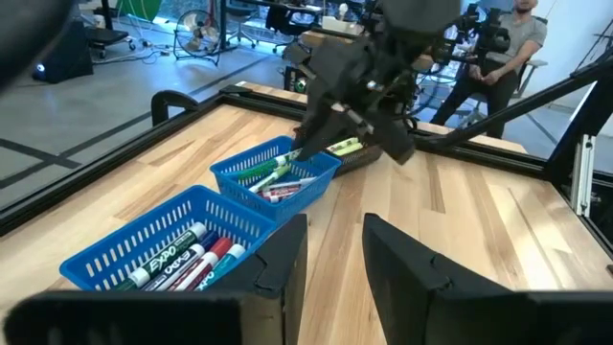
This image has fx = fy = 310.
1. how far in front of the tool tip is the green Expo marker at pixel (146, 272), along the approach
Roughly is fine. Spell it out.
One hundred forty-nine millimetres
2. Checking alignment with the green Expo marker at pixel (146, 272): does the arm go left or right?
Left
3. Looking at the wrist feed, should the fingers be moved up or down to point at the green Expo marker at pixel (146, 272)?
Down
